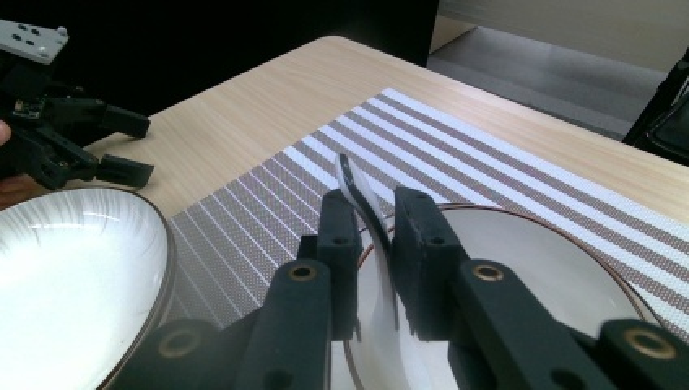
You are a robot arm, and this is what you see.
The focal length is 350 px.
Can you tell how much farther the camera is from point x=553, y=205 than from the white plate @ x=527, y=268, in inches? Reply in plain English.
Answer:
Around 3.8 inches, I think.
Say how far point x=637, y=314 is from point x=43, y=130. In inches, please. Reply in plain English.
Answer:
Somewhere around 15.0 inches.
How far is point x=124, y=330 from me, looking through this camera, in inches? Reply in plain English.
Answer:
The camera is 8.4 inches from point x=124, y=330.
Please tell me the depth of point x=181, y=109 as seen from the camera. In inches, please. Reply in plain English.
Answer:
Around 16.0 inches.
